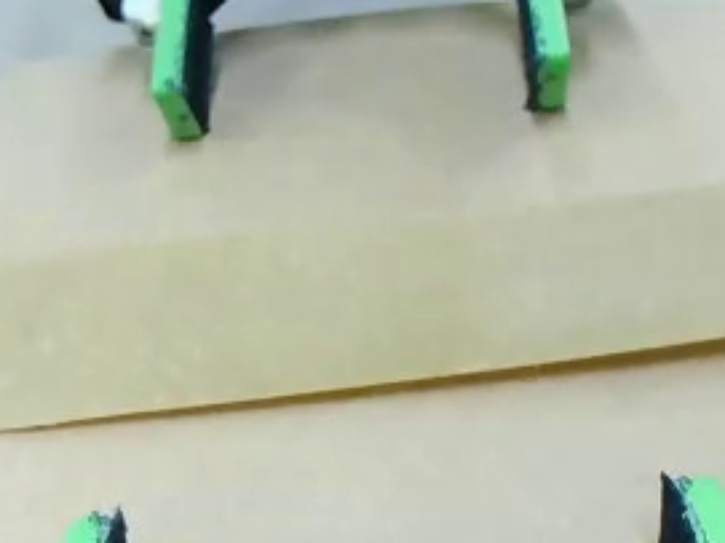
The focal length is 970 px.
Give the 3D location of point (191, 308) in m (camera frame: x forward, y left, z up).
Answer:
(0.205, 0.036, -0.008)

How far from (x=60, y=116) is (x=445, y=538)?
170 mm

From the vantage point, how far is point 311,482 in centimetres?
16.2

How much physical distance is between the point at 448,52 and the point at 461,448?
0.135 m

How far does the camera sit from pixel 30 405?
18.1 cm

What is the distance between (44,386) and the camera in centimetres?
18.4

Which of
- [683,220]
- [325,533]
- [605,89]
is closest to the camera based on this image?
[325,533]

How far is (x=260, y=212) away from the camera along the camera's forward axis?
22.4cm

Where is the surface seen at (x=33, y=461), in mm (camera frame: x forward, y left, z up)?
(171, 61, -35)

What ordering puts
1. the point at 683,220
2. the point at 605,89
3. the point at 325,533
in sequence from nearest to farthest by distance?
1. the point at 325,533
2. the point at 683,220
3. the point at 605,89

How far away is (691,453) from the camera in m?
0.159

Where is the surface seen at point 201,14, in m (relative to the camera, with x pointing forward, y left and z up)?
(0.255, 0.043, 0.069)

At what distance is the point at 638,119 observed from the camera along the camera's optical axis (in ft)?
0.777

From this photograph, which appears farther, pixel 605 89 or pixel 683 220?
pixel 605 89

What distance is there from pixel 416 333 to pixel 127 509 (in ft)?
0.216

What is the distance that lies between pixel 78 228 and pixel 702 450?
0.149m

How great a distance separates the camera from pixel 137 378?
0.184 meters

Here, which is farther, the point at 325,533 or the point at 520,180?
the point at 520,180

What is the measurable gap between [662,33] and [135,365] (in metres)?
0.174

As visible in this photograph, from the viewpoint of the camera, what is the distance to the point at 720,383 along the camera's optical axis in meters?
0.169

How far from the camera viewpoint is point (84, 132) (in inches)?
10.04

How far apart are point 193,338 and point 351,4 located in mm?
343

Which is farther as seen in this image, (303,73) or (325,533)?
(303,73)
